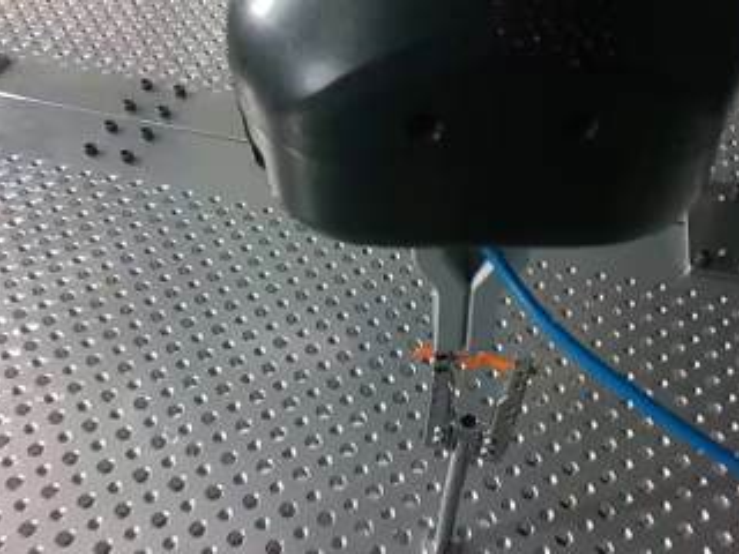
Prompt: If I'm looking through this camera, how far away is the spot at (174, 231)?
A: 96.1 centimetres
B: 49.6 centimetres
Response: B: 49.6 centimetres

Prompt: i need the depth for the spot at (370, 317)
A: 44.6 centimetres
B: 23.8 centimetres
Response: A: 44.6 centimetres

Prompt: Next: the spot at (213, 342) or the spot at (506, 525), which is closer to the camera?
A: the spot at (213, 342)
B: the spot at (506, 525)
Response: B: the spot at (506, 525)

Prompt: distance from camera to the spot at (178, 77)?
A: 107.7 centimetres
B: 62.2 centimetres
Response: B: 62.2 centimetres

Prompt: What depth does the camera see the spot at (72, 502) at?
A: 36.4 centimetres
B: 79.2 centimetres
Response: A: 36.4 centimetres

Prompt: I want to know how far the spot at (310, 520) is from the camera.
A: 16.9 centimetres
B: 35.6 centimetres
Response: B: 35.6 centimetres

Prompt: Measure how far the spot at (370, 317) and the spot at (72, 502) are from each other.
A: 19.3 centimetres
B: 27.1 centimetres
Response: A: 19.3 centimetres

